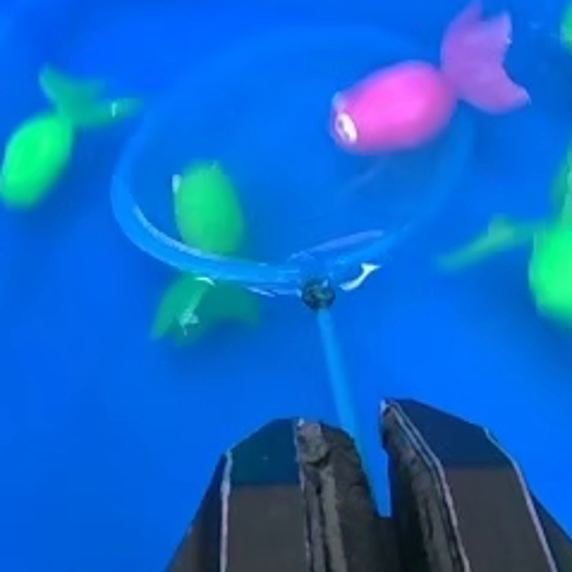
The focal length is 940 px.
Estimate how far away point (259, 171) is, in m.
0.193
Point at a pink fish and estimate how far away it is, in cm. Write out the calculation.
Pixel: (398, 101)
Endpoints: (331, 117), (503, 52)
Apparent size = sqrt((503 - 331)^2 + (117 - 52)^2) = 184 px
Physical size ≈ 3.6 cm
Distance = focal length * physical size / apparent size = 940 * 3.6 / 184 = 18.4 cm
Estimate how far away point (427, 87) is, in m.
0.179
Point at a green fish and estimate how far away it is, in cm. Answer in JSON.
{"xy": [207, 211], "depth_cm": 18.0}
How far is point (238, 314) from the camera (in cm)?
18.1
